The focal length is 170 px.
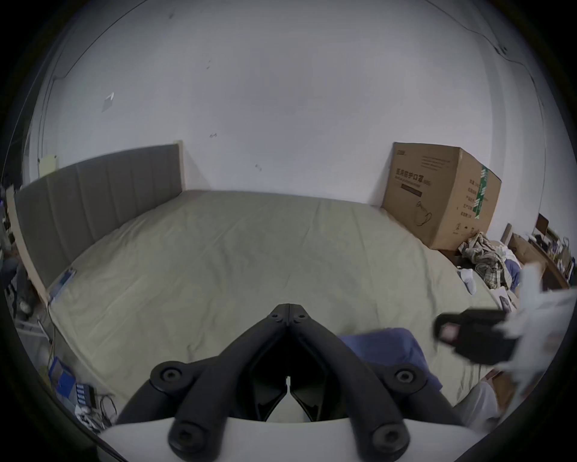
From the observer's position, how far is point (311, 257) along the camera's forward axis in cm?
50.9

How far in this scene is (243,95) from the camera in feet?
2.802

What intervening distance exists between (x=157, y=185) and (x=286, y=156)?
0.840 meters

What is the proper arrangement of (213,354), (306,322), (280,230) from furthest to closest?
1. (280,230)
2. (213,354)
3. (306,322)

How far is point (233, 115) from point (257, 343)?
1.232 meters

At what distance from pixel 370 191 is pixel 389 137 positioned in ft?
1.386

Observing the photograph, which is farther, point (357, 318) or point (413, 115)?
point (413, 115)

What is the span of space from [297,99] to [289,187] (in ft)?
1.983

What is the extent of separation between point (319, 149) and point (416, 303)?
39.39 inches

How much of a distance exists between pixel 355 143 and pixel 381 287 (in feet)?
3.150

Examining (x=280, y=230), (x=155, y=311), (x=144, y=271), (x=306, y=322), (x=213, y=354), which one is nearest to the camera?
(x=306, y=322)

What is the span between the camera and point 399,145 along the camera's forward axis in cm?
89.6

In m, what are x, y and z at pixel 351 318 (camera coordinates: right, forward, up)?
(0.134, 0.318, -0.185)

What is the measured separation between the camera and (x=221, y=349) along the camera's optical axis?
231mm

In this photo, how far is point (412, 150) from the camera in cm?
76.8

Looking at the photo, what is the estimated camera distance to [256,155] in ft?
3.439

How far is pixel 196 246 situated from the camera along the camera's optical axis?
0.494 m

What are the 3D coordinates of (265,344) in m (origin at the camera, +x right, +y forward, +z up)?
(-0.011, 0.068, -0.053)

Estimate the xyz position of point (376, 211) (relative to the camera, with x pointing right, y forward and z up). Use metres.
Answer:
(0.575, 1.023, 0.133)

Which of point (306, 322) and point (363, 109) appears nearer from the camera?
point (306, 322)

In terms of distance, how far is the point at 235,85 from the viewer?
81.6 cm

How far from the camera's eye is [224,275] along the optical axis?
1.305ft

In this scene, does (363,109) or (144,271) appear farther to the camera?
(363,109)
